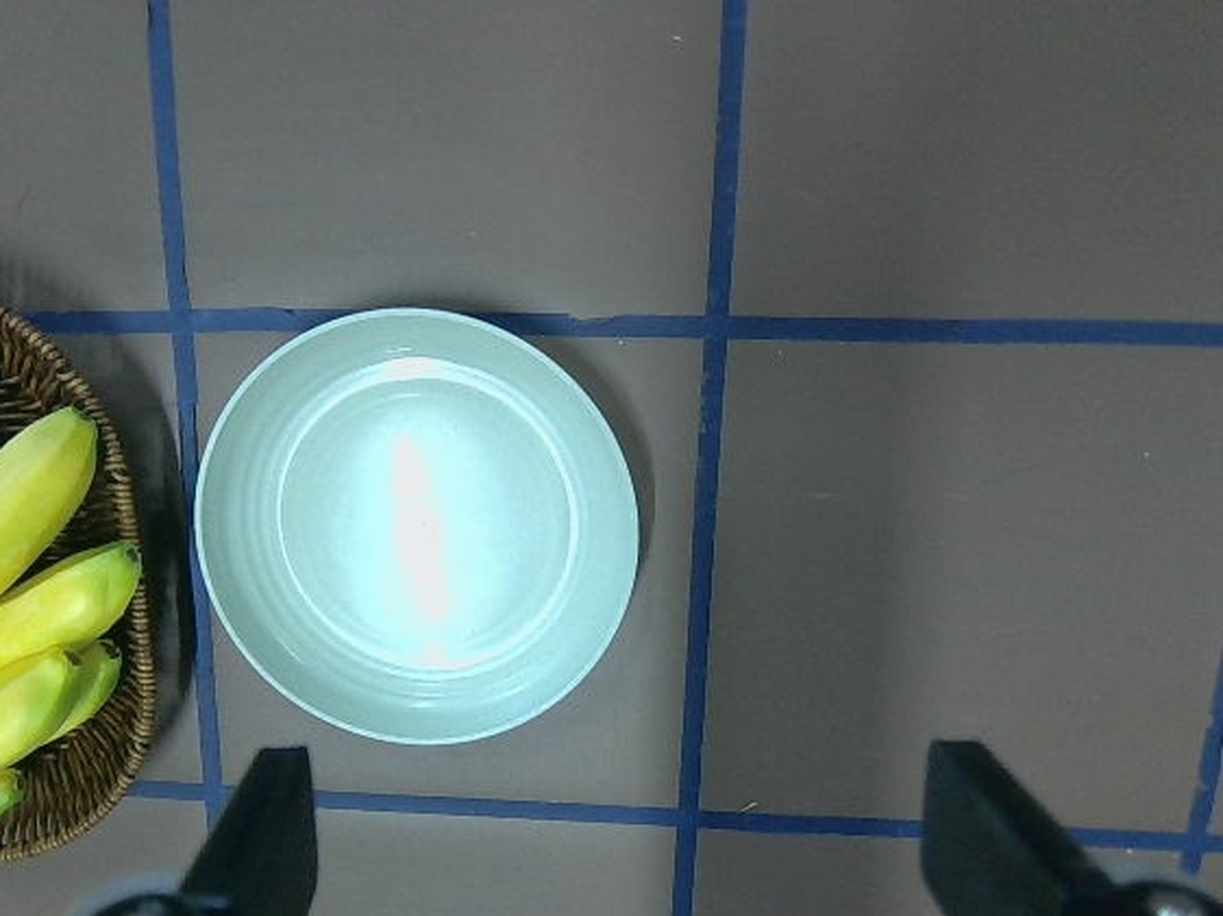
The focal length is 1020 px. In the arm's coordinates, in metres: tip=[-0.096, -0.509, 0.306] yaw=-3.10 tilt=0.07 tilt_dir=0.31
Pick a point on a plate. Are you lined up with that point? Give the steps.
Plate: at (418, 527)
Going straight down, the gripper lands at: (627, 462)
Offset right in the image ≈ -0.094 m
Offset up in the image ≈ -0.033 m
Image right, in the arm's axes = (cos(yaw), sin(yaw)) = (cos(-3.10), sin(-3.10)) = (-0.999, -0.042)
Image up, in the arm's axes = (-sin(yaw), cos(yaw)) = (0.042, -0.999)
Move = offset right * image right + offset up * image up = -0.094 * (-0.999, -0.042) + (-0.033) * (0.042, -0.999) = (0.093, 0.037) m
New position = tip + move = (-0.096, -0.509) + (0.093, 0.037) = (-0.003, -0.472) m
Distance to move = sqrt(0.093^2 + 0.037^2) = 0.100 m
Lined up (within 0.02 m)? 0.100 >= 0.02, so no
